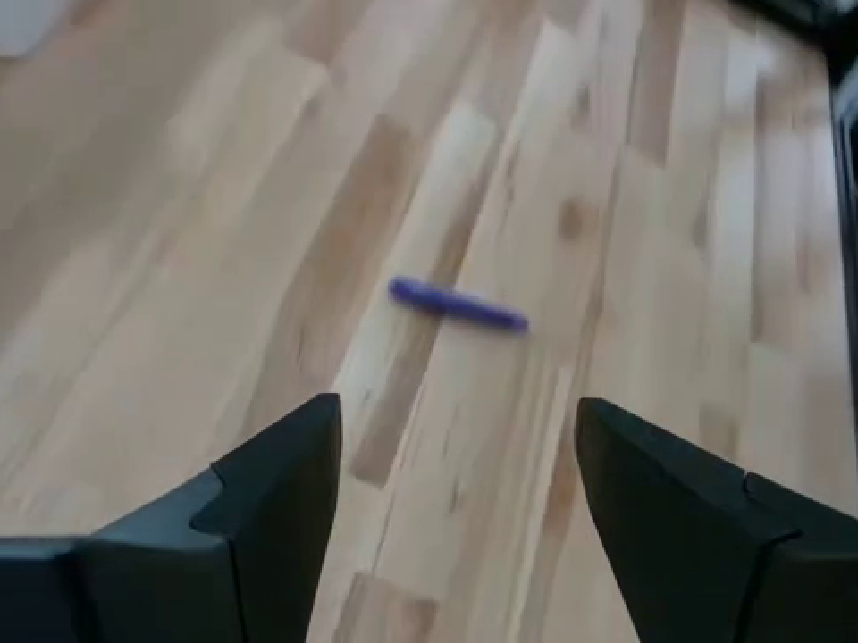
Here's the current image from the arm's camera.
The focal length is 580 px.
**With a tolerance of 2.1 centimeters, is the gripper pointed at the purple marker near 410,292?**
No

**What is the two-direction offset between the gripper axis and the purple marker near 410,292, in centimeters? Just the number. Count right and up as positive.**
(-1.5, -4.0)

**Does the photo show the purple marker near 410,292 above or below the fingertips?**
Above

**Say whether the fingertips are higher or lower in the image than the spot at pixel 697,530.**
Higher

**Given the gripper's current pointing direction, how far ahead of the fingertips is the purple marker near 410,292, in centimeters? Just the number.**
22.6

